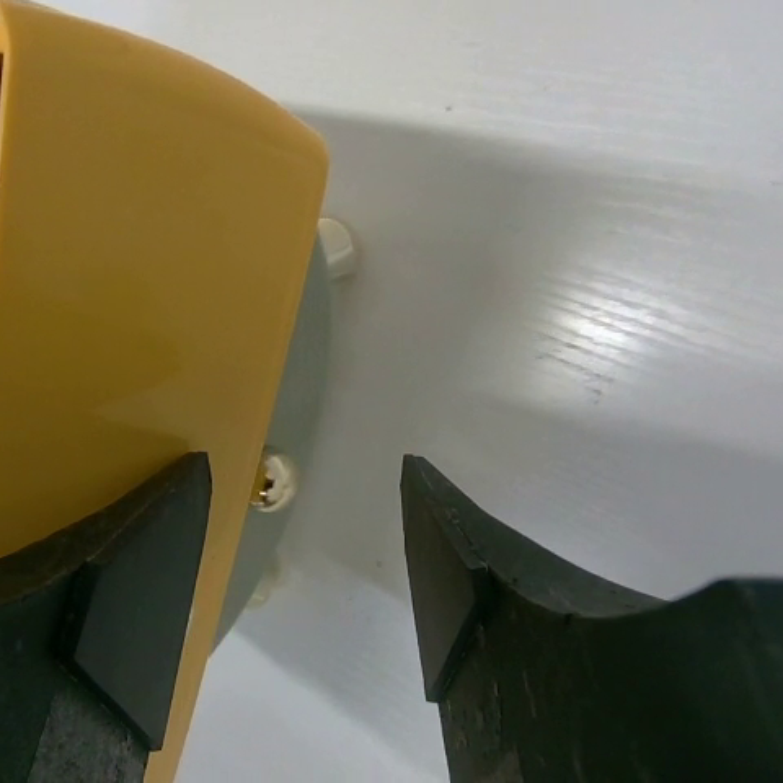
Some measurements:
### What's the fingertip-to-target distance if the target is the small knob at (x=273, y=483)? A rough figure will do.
8 cm.

